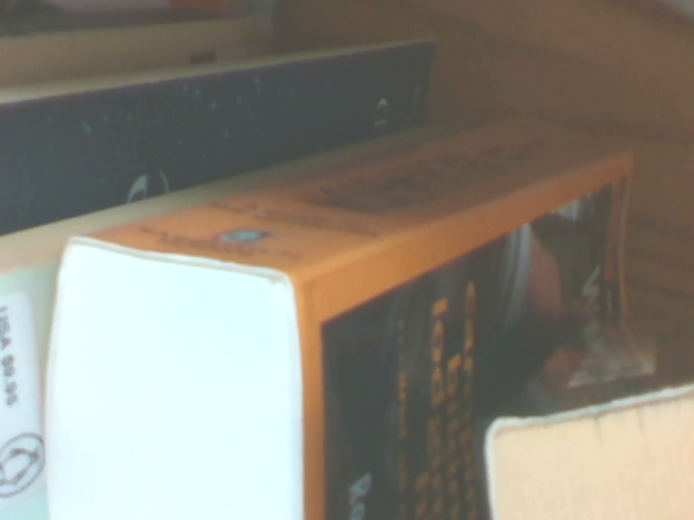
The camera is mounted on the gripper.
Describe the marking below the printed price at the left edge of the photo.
A penguin in an oval
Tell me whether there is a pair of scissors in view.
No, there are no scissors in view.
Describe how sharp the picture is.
Blurry and soft
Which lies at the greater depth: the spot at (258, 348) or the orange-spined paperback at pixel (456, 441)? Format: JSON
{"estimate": "orange-spined paperback at pixel (456, 441)"}
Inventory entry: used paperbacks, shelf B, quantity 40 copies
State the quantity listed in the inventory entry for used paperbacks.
40 copies
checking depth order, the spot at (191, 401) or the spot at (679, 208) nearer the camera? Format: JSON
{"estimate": "spot at (191, 401)"}
